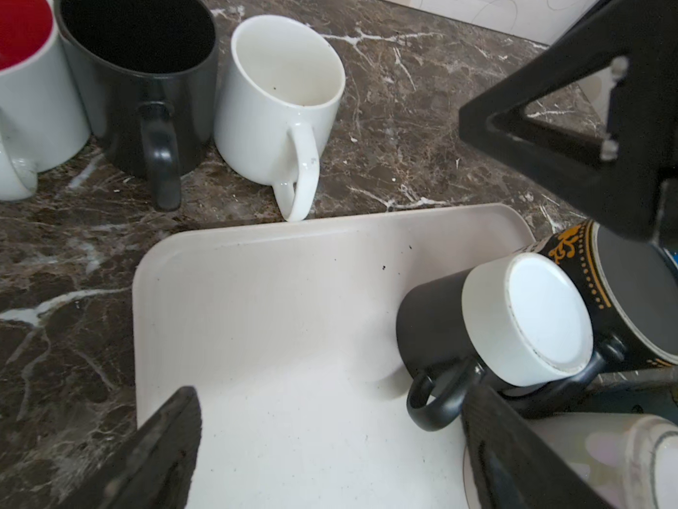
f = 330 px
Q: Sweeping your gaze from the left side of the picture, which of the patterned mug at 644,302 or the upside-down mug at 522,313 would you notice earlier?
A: the upside-down mug
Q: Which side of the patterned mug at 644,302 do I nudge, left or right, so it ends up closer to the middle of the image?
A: right
